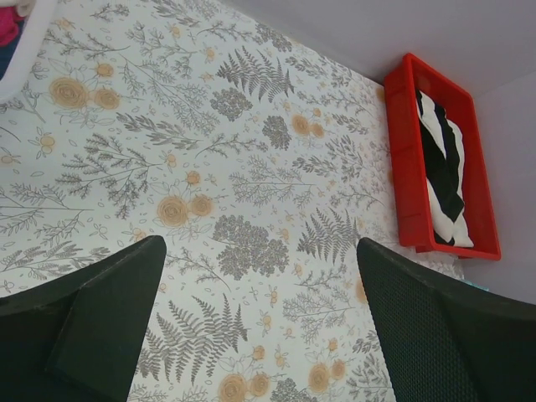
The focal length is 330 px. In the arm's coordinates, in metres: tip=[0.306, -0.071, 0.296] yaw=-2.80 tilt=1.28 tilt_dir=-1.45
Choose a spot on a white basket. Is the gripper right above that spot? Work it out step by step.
White basket: at (36, 25)
Where the gripper would land: (118, 285)
Offset right in the picture ≈ -0.119 m
Offset up in the picture ≈ 0.203 m
Picture right, in the arm's axes = (cos(yaw), sin(yaw)) = (cos(-2.80), sin(-2.80)) = (-0.942, -0.335)
Picture up, in the arm's axes = (-sin(yaw), cos(yaw)) = (0.335, -0.942)
Move = offset right * picture right + offset up * picture up = -0.119 * (-0.942, -0.335) + 0.203 * (0.335, -0.942) = (0.180, -0.151) m
Goal = tip + move = (0.306, -0.071) + (0.180, -0.151) = (0.486, -0.222) m
Distance to move = sqrt(0.180^2 + (-0.151)^2) = 0.235 m
Lined up (within 0.02 m)? 0.235 >= 0.02, so no
